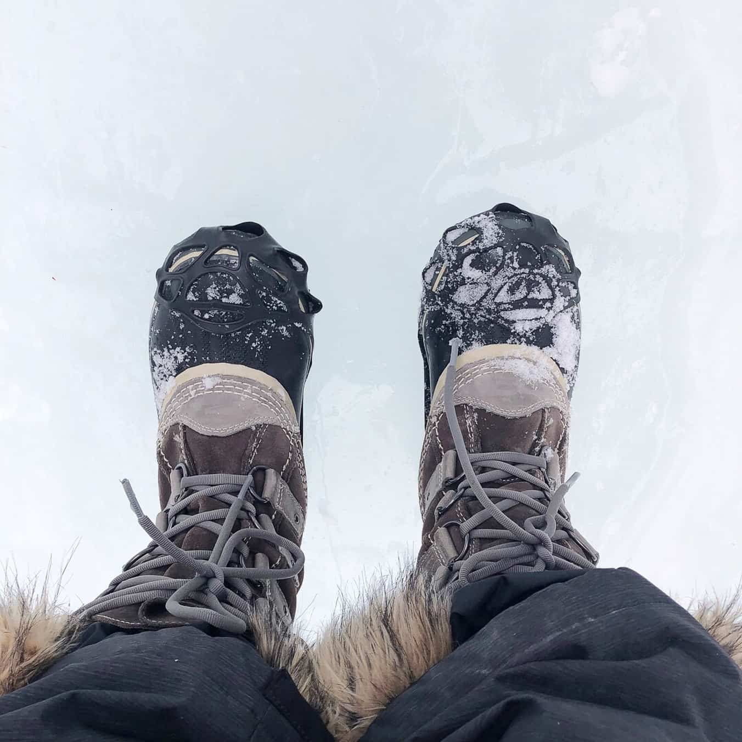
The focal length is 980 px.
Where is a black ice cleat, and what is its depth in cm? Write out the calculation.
Pixel: (500, 291)
Endpoints: (419, 324), (573, 263)
Apparent size = sqrt((573 - 419)**2 + (324 - 263)**2) = 166 px
Real size ~ 11.8 cm
Depth = focal length * real size / apparent size = 980 * 11.8 / 166 = 69.7 cm
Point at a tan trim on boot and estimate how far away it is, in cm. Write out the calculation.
Pixel: (226, 400)
Endpoints: (164, 400), (292, 402)
Apparent size = sqrt((292 - 164)**2 + (402 - 400)**2) = 128 px
Real size ~ 8.8 cm
Depth = focal length * real size / apparent size = 980 * 8.8 / 128 = 67.4 cm
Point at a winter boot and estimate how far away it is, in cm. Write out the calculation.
Pixel: (223, 438)
Endpoints: (202, 619), (249, 221)
Apparent size = sqrt((249 - 202)**2 + (619 - 221)**2) = 401 px
Real size ~ 27.3 cm
Depth = focal length * real size / apparent size = 980 * 27.3 / 401 = 66.7 cm
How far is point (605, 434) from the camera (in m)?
0.806
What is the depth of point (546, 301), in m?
0.700
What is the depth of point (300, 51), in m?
0.751
